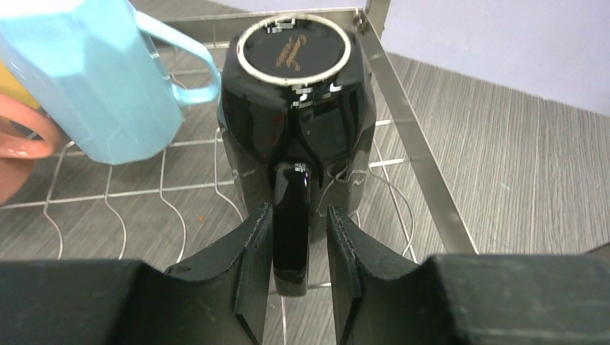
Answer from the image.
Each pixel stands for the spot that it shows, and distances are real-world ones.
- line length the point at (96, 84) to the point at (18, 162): 0.098 m
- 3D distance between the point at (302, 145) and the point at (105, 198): 0.220 m
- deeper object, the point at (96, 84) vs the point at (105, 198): The point at (105, 198)
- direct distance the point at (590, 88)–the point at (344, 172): 0.385 m
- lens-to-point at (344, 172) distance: 0.152 m
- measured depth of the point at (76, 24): 0.152 m
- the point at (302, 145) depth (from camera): 0.134 m
